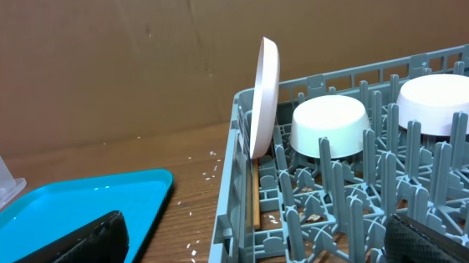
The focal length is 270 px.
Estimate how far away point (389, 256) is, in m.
0.09
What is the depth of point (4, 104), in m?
0.66
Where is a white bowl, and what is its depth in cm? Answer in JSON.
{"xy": [330, 117], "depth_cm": 35.5}
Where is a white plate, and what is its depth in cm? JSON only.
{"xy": [267, 73], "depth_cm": 33.5}
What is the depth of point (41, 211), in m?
0.46
